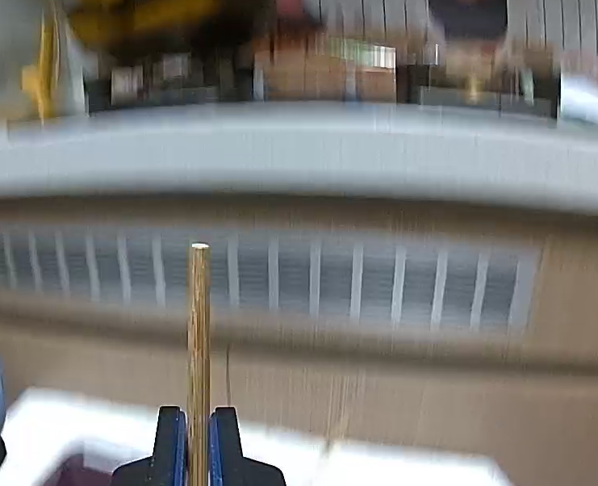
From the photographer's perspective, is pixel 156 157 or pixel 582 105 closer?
pixel 156 157

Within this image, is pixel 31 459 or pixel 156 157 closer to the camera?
pixel 156 157

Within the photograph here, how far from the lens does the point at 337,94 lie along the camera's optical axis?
54.1cm

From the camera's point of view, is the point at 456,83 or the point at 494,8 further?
the point at 494,8

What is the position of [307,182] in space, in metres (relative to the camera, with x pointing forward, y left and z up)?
(0.393, -0.007, 0.047)

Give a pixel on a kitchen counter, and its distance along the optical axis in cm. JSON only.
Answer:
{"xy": [264, 156], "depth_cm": 39.0}

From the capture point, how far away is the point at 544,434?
0.460 m

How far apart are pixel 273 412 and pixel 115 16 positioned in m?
0.502

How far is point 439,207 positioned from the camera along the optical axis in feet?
1.342

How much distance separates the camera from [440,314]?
1.437 ft

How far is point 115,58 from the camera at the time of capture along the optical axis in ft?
1.999

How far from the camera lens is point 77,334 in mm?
519

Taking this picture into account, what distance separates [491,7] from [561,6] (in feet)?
0.500

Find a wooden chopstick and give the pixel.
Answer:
[197, 358]

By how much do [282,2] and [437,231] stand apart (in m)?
0.669

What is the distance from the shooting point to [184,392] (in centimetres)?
51.4

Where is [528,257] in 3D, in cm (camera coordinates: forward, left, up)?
(40.9, -20.5, -0.9)

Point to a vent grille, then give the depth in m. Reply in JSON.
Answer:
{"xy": [264, 281], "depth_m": 0.454}

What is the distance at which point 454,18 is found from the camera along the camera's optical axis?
85.0 cm

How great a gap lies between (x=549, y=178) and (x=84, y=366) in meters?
0.520
